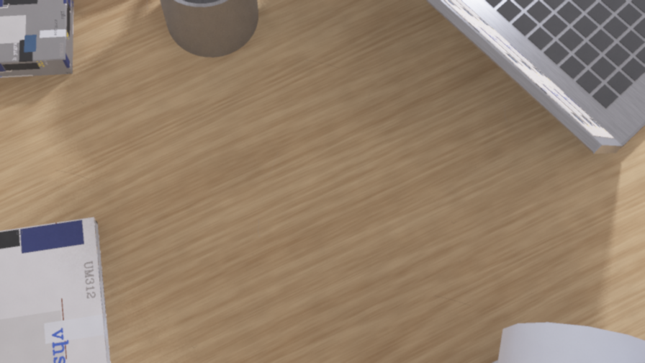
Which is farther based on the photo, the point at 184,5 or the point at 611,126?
the point at 611,126

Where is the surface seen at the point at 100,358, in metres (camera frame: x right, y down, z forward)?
(-0.173, 0.137, 0.774)

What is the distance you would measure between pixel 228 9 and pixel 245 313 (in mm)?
247

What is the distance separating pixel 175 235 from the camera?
825 mm

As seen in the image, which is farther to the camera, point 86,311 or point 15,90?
point 15,90

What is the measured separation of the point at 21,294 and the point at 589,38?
52.8 centimetres

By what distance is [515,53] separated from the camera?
0.79 m

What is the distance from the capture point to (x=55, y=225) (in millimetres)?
809

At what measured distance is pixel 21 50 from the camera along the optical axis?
84.7 cm

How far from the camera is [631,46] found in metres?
0.88

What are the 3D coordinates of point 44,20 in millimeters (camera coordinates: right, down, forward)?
(-239, -138, 857)

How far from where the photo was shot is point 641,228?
0.83 meters

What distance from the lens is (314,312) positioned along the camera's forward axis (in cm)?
80.5

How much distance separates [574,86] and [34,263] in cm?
47.6

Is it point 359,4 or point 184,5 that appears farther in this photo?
point 359,4

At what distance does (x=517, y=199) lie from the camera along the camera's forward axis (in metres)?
0.84

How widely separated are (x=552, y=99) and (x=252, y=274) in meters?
0.29

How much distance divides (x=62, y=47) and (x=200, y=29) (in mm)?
122

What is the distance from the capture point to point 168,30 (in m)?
0.88

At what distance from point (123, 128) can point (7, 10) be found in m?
0.14

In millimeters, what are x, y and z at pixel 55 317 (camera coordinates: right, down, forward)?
(-210, 107, 784)
